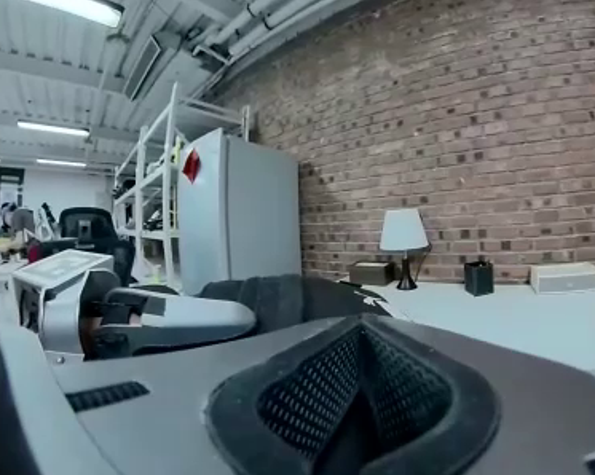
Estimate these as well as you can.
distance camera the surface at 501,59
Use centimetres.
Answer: 64.0cm
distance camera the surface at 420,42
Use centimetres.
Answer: 89.7cm
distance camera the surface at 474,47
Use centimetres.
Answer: 71.3cm
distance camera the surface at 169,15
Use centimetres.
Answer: 161.3cm
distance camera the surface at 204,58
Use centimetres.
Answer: 192.5cm
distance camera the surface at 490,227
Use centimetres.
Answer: 81.5cm
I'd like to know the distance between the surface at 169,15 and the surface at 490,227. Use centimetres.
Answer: 295.5cm
